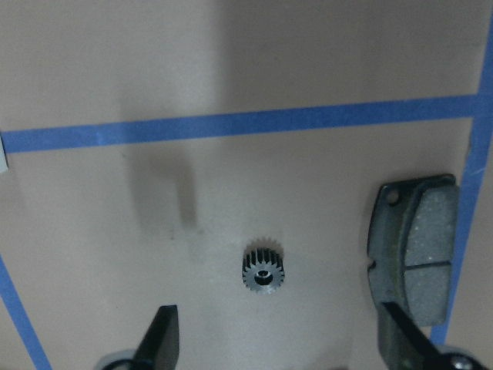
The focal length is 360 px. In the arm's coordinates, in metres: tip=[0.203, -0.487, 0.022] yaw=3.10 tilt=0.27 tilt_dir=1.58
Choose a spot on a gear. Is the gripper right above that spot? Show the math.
Gear: at (262, 268)
Going straight down, the gripper lands at: (272, 282)
Error right in the picture ≈ -0.005 m
Error up in the picture ≈ 0.008 m
Picture right, in the arm's axes = (cos(yaw), sin(yaw)) = (cos(3.10), sin(3.10)) = (-0.999, 0.042)
Picture up, in the arm's axes = (-sin(yaw), cos(yaw)) = (-0.042, -0.999)
Move = error right · picture right + error up · picture up = -0.005 · (-0.999, 0.042) + 0.008 · (-0.042, -0.999) = (0.005, -0.008) m
Target = tip + move = (0.203, -0.487) + (0.005, -0.008) = (0.208, -0.495) m
Distance to move = √(0.005² + (-0.008)²) = 0.009 m
Lined up (within 0.02 m)? 0.009 < 0.02, so yes
